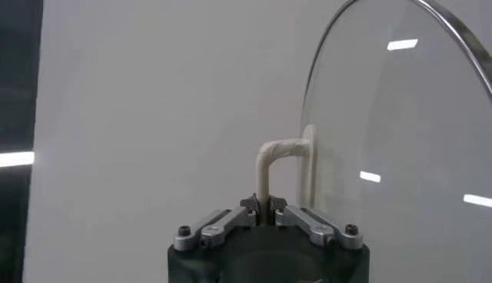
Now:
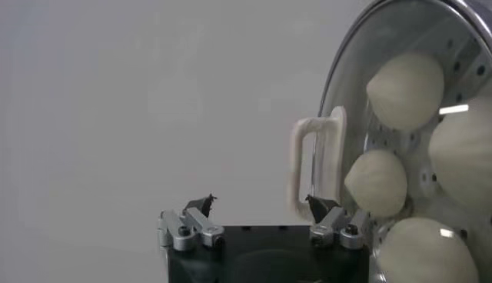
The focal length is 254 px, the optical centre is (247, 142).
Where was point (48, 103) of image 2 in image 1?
out of view
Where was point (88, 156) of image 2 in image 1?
[222, 36]
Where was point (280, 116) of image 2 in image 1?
out of view
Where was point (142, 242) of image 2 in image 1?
[265, 121]
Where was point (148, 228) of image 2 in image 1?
[272, 108]
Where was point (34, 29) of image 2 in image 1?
out of view
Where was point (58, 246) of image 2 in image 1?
[193, 116]
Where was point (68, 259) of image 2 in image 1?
[201, 128]
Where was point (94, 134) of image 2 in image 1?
[229, 15]
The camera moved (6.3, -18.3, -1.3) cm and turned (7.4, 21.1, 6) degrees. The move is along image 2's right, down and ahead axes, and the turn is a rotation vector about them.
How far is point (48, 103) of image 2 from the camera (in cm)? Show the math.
Match in image 1: out of view, so can't triangulate
Depth ≈ 57.1 cm
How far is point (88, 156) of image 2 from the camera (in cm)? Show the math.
Match in image 1: (222, 36)
Lens distortion: small
Without the rotation = (222, 36) rotated by (-7.4, -21.1, -6) degrees = (112, 71)
Disparity in y = 71 - 156 = -85 px
Pixels from centre = 71 - 142 = -71 px
Depth = (focal length * move down - pixels from centre * move ahead) / disparity = (254 * (-18.3) - (-71) * (-1.3)) / (-85) = (-4648.2 - 92.3) / (-85) = -4740.5 / (-85) = 55.8 cm
